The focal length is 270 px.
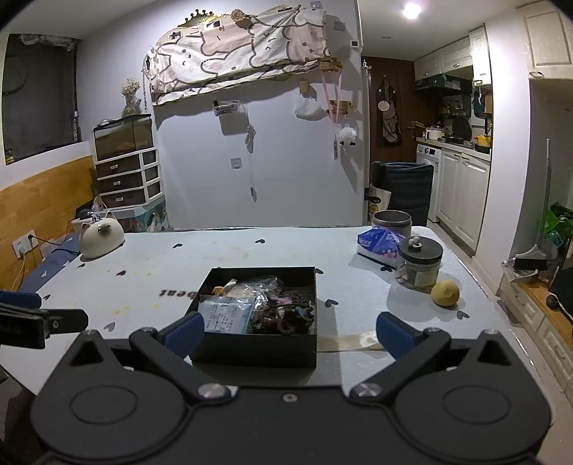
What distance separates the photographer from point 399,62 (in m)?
2.645

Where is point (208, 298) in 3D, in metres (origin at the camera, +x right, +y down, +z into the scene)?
(-0.138, 0.082, 0.416)

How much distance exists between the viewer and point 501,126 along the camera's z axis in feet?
4.221

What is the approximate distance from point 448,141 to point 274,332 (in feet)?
9.546

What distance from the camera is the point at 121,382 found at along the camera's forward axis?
5.0cm

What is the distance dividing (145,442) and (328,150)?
139.4 cm

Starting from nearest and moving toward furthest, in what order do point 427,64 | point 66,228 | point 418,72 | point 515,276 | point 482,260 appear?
point 66,228 → point 515,276 → point 482,260 → point 427,64 → point 418,72

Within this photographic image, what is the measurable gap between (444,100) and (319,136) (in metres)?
2.699

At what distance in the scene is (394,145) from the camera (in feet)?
10.270

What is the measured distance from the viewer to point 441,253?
484 millimetres

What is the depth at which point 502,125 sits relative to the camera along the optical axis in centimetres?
127.1

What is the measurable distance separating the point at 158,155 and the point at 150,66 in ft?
1.812

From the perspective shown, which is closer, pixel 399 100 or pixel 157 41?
pixel 157 41

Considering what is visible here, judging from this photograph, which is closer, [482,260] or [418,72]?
[482,260]

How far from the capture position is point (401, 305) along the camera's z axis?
1.554ft

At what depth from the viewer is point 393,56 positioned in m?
2.539

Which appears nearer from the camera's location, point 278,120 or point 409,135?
point 278,120

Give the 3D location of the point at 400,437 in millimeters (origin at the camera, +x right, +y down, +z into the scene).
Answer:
(21, 37, 39)

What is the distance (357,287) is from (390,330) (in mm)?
443

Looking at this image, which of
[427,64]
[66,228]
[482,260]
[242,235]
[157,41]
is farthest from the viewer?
[427,64]

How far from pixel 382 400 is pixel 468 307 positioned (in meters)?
0.514

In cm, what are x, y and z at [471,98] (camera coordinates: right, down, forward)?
(203.0, -170.4, 214.3)

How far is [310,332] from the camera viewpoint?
0.366 meters
